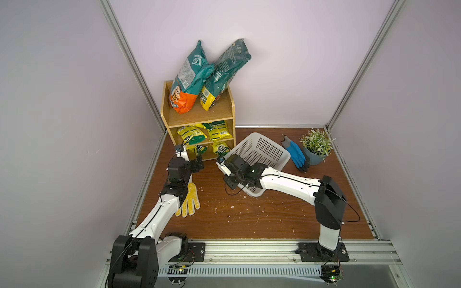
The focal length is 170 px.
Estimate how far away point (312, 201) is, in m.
0.487
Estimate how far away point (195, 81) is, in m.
0.733
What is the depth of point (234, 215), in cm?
85.2
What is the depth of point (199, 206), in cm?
87.7
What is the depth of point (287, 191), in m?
0.539
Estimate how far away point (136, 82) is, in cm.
97.3
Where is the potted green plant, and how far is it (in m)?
(317, 145), 0.914 m
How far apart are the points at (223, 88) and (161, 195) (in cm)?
50.1
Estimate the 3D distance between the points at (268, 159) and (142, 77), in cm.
86.4
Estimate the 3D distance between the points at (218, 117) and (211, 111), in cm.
5.2
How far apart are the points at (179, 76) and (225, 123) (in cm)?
34.6
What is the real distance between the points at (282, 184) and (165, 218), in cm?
36.7
